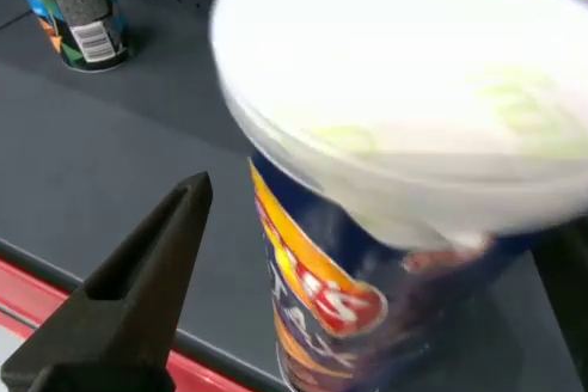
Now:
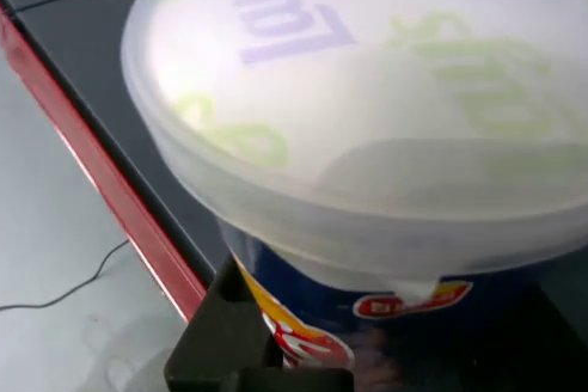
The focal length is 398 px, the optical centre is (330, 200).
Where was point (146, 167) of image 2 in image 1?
[75, 264]
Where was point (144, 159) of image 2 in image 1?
[67, 256]
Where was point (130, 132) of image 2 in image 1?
[36, 231]
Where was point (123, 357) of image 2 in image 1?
out of view
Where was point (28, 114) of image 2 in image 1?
out of view
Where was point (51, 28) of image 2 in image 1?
out of view
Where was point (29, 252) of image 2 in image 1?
out of view
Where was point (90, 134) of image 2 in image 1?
out of view
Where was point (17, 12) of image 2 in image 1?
out of view
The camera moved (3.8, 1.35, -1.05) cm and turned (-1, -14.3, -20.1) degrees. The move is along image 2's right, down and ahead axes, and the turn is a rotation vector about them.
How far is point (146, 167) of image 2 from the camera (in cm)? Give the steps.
Same point in image 1: (75, 264)
Lens distortion: small
Without the rotation = (75, 264) rotated by (1, 14.3, 20.1) degrees = (192, 185)
Shift in x = 192 - 146 = 46 px
Pixels from centre = 192 - 330 = -138 px
Depth = (focal length × move right - pixels from centre × move ahead) / shift = (398 × 3.8 - (-138) × (-1.05)) / 46 = (1512.4 - 144.9) / 46 = 1367.5 / 46 = 29.7 cm
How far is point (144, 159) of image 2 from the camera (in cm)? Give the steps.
Same point in image 1: (67, 256)
Lens distortion: small
Without the rotation = (67, 256) rotated by (1, 14.3, 20.1) degrees = (189, 176)
Shift in x = 189 - 144 = 45 px
Pixels from centre = 189 - 330 = -141 px
Depth = (focal length × move right - pixels from centre × move ahead) / shift = (398 × 3.8 - (-141) × (-1.05)) / 45 = (1512.4 - 148.05) / 45 = 1364.35 / 45 = 30.3 cm
